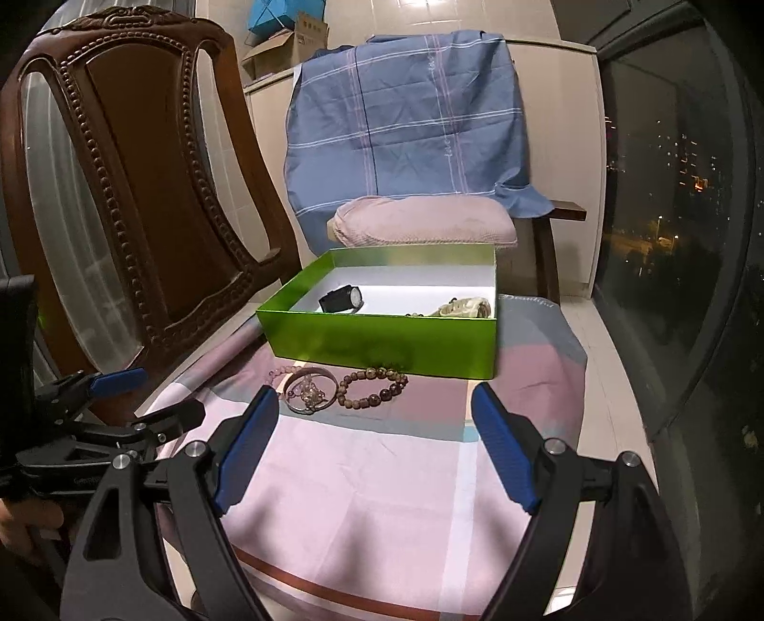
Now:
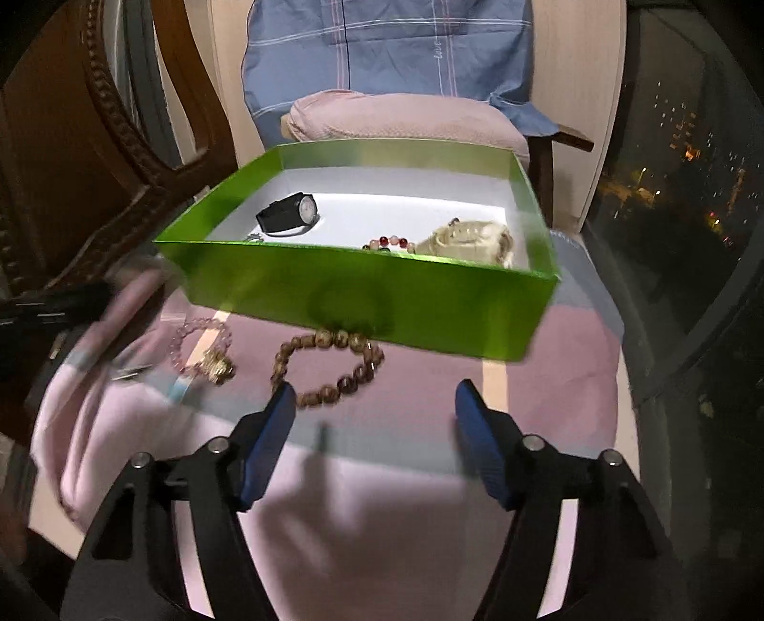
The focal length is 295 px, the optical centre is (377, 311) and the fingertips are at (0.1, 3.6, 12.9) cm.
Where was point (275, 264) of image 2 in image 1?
[334, 330]
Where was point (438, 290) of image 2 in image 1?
[441, 342]
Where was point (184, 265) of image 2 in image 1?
[268, 332]
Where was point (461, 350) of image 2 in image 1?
[456, 375]
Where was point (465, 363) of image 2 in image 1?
[458, 382]
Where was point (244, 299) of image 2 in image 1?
[314, 353]
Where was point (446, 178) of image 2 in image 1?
[449, 270]
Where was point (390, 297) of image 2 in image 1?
[413, 348]
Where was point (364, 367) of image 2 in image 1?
[396, 385]
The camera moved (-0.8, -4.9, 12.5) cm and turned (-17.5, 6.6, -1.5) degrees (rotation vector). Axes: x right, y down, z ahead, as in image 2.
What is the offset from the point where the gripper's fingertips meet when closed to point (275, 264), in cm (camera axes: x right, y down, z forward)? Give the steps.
In image 1: (334, 330)
Lens distortion: too large to triangulate
Depth: about 16.0 cm
Right of the camera: about -5.8 cm
Down from the camera: about -2.7 cm
From the fingertips = (right, down, depth) - fingertips = (-5.8, -2.7, 16.0) - (0.1, 3.6, 12.9) = (-5.9, -6.3, 3.1) cm
Would the fingertips close on that exact spot? no
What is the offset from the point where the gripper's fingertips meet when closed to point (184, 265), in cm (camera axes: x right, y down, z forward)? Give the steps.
In image 1: (268, 332)
Lens distortion: too large to triangulate
Depth: about 18.9 cm
Right of the camera: about -14.9 cm
Down from the camera: about -3.5 cm
From the fingertips = (right, down, depth) - fingertips = (-14.9, -3.5, 18.9) - (0.1, 3.6, 12.9) = (-15.0, -7.1, 6.0) cm
Would the fingertips close on that exact spot? no
